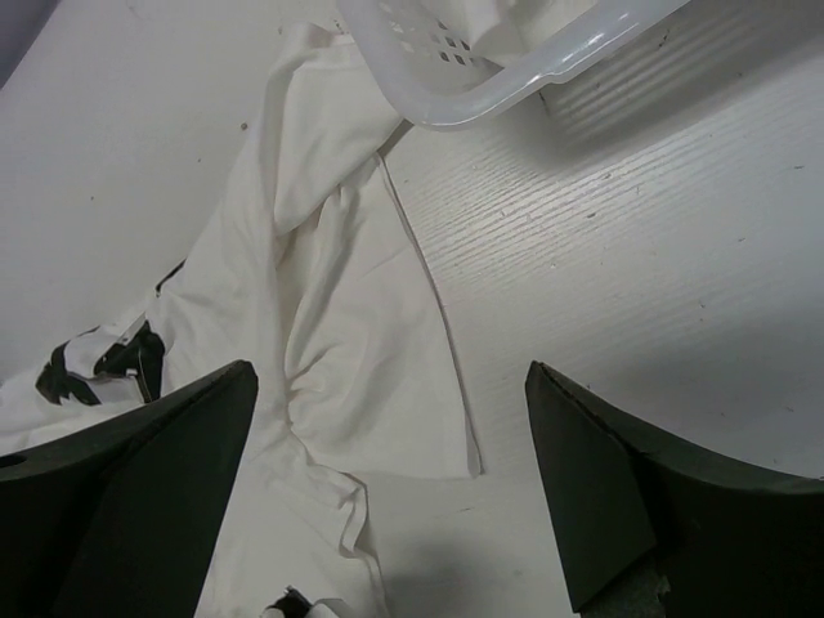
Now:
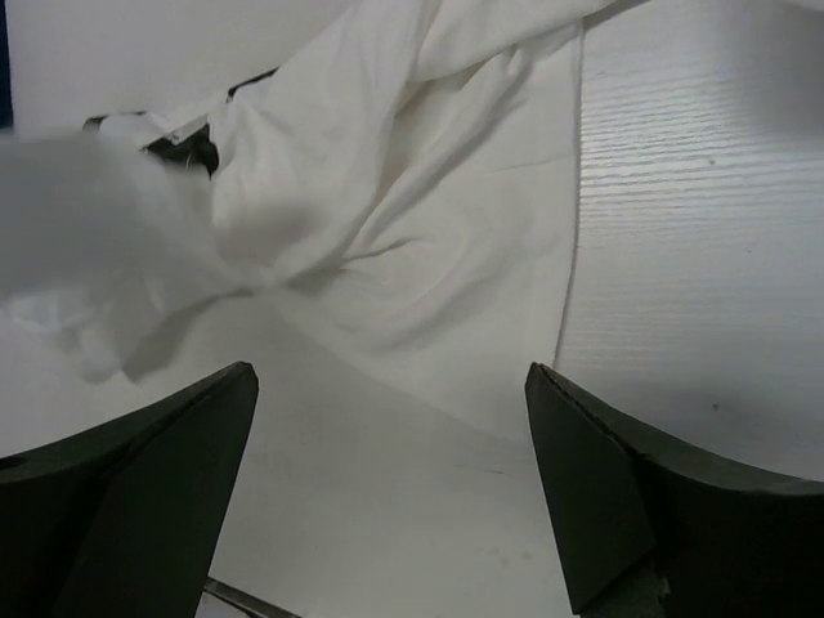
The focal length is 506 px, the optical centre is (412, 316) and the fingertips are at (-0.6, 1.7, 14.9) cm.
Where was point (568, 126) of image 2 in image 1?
[399, 225]
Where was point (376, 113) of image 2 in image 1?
[260, 266]
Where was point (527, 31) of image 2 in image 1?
[342, 173]
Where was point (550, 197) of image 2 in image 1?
[408, 279]
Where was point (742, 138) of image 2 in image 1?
[513, 190]
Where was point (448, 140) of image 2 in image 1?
[322, 266]
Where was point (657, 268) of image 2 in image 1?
[502, 300]
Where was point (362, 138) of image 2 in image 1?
[260, 288]
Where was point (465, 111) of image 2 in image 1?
[325, 241]
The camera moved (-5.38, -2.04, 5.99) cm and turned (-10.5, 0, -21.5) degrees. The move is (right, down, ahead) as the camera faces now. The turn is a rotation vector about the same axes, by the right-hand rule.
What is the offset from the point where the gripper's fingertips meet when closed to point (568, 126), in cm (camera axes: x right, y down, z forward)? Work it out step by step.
Same point in image 1: (399, 225)
Lens distortion: small
Without the rotation = (399, 225) rotated by (10.5, 0, 21.5) degrees = (452, 129)
Disparity in x = 452 - 568 = -116 px
Pixels from centre = 452 - 412 = 40 px
Depth = (focal length · move right - pixels from centre · move ahead) / disparity = (506 · (-5.38) - 40 · 5.99) / (-116) = (-2722.28 - 239.6) / (-116) = -2961.88 / (-116) = 25.5 cm
Right of the camera = (x - centre x) · depth / focal length = (568 - 412) · 25.5 / 506 = 7.9 cm
Down from the camera = (y - centre y) · depth / focal length = (126 - 316) · 25.5 / 506 = -9.6 cm
Offset = (right, down, depth) - fingertips = (7.9, -9.6, 25.5) - (-0.6, 1.7, 14.9) = (8.5, -11.3, 10.6) cm
Is that point where the fingertips would close? no
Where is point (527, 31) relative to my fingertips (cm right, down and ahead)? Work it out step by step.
Same point in image 1: (342, 173)
Lens distortion: small
Without the rotation = (342, 173) rotated by (10.5, 0, 21.5) degrees = (416, 51)
Disparity in x = 416 - 527 = -111 px
Pixels from centre = 416 - 412 = 4 px
Depth = (focal length · move right - pixels from centre · move ahead) / disparity = (506 · (-5.38) - 4 · 5.99) / (-111) = (-2722.28 - 23.96) / (-111) = -2746.24 / (-111) = 24.7 cm
Right of the camera ≈ 5.7 cm
Down from the camera ≈ -14.1 cm
Offset = (right, down, depth) - fingertips = (5.7, -14.1, 24.7) - (-0.6, 1.7, 14.9) = (6.3, -15.8, 9.8) cm
Is that point where the fingertips would close? no
